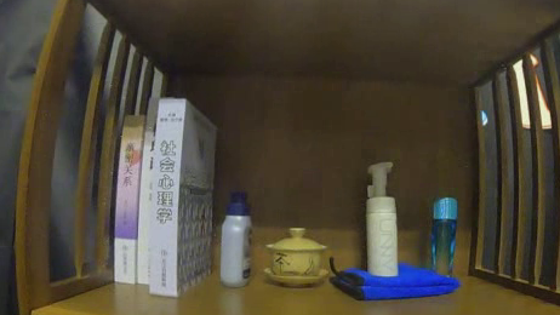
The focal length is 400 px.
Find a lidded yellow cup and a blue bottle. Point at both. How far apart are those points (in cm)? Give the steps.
Lidded yellow cup: pixel (296, 257), depth ≈ 50.0 cm
Blue bottle: pixel (445, 232), depth ≈ 52.2 cm
Offset across the image ≈ 21.6 cm
Depth offset = 52.2 − 50.0 = 2.2 cm
Total distance = √(offset across the image² + depth offset²) = √(21.6² + 2.2²) = 21.7 cm
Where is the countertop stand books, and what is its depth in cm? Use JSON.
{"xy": [169, 196], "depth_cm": 42.3}
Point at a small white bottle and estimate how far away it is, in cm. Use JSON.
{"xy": [235, 241], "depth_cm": 49.5}
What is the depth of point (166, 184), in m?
0.425
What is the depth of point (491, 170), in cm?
57.3
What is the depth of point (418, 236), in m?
0.619
